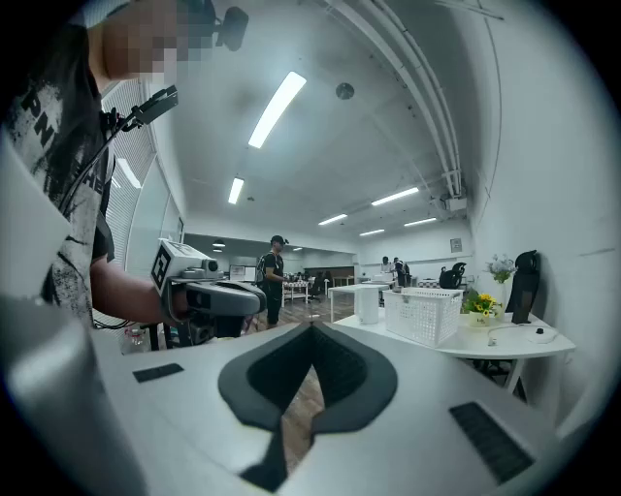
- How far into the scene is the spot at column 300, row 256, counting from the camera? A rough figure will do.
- 6.3 m.
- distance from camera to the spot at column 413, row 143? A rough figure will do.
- 2.3 m.
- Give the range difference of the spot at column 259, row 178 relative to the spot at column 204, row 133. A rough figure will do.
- 1.8 m.
